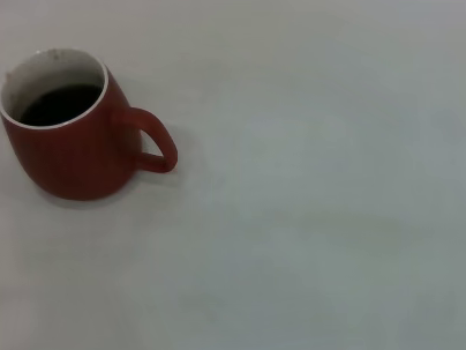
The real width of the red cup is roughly 9.5 cm.
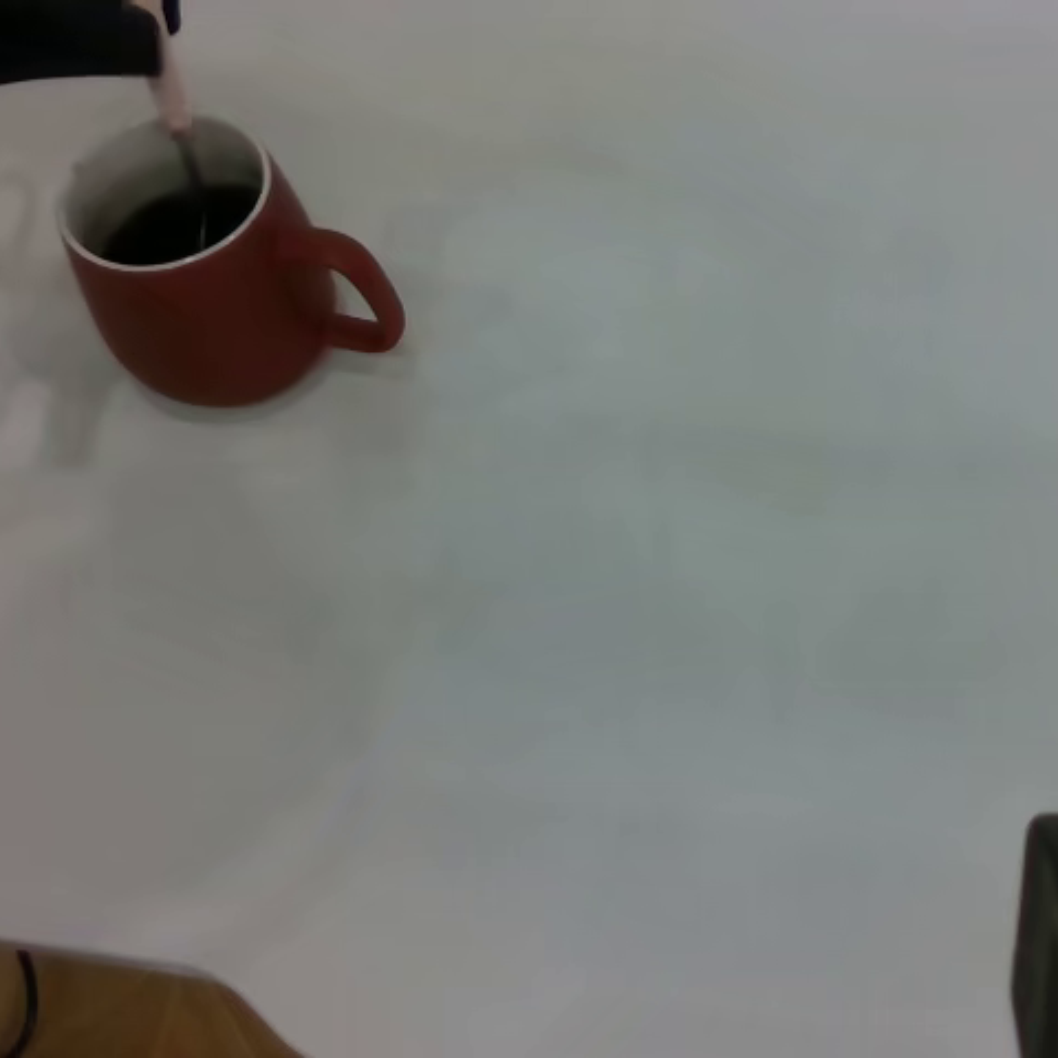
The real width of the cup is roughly 9.4 cm.
